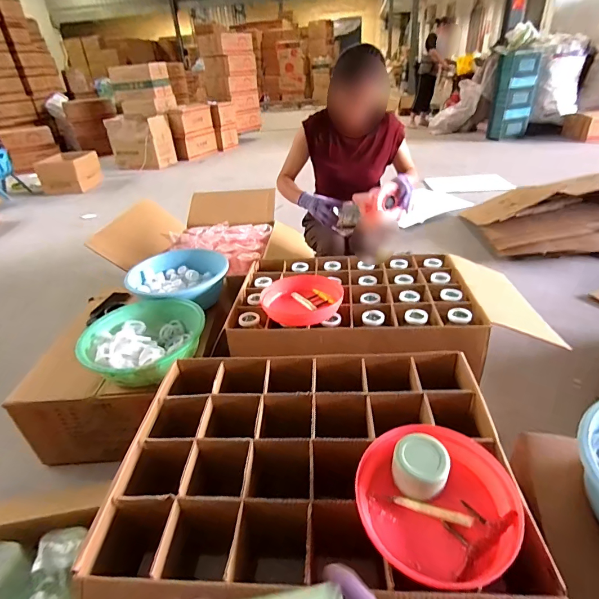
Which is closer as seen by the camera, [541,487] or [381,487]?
[381,487]

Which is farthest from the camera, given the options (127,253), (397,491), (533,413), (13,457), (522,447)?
(127,253)

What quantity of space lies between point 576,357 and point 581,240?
3.563 feet

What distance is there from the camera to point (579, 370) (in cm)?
138.7

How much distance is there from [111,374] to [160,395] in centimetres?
20.5

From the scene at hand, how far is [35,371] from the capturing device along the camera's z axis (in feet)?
3.602

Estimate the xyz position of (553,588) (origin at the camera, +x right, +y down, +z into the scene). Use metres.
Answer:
(0.341, 0.389, 0.506)

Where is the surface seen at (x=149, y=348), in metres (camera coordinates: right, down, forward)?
(-0.406, 0.133, 1.019)

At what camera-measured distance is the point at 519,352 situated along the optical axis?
142.8cm

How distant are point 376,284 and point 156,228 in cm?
113.0

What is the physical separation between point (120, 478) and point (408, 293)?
0.857 metres

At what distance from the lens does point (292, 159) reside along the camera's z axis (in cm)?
154.3

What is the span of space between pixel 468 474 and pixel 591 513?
0.311 metres

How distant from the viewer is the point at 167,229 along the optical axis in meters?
1.820

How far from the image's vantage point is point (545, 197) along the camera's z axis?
2327 mm

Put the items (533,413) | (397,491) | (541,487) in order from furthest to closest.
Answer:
(533,413) > (541,487) > (397,491)

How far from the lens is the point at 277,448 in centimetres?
70.6

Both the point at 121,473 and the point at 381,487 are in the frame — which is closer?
the point at 381,487

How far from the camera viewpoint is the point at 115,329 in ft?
3.691

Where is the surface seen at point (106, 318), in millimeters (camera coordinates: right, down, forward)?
(-584, 57, 1140)

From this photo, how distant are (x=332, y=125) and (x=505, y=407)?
1.271 meters

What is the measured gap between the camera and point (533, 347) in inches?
55.91

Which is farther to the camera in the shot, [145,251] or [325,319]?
[145,251]
